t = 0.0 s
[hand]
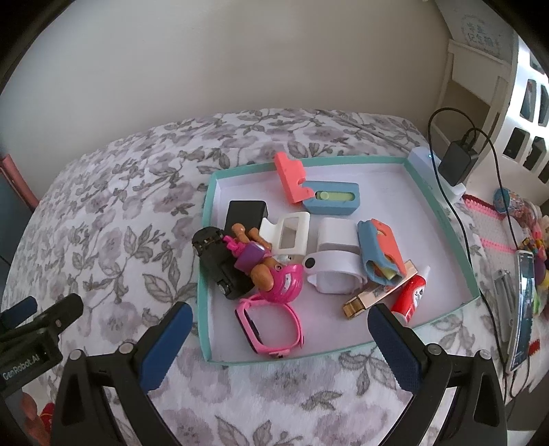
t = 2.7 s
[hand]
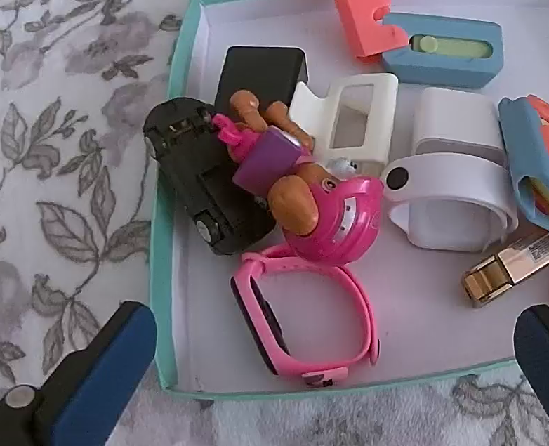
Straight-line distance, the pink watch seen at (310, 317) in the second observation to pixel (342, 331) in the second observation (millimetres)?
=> 15
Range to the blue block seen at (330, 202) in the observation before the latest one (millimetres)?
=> 236
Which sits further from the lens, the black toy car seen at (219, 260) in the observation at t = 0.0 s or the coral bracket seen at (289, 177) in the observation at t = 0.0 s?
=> coral bracket
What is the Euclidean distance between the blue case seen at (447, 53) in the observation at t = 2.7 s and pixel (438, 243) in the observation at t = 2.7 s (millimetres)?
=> 106
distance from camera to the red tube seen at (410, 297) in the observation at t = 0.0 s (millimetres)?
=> 166
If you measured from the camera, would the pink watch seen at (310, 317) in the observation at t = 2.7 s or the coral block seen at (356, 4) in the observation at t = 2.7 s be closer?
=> pink watch
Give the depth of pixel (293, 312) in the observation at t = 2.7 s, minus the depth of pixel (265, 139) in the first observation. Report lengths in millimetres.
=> -163
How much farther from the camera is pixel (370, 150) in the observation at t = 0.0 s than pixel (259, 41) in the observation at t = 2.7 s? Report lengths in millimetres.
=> 66
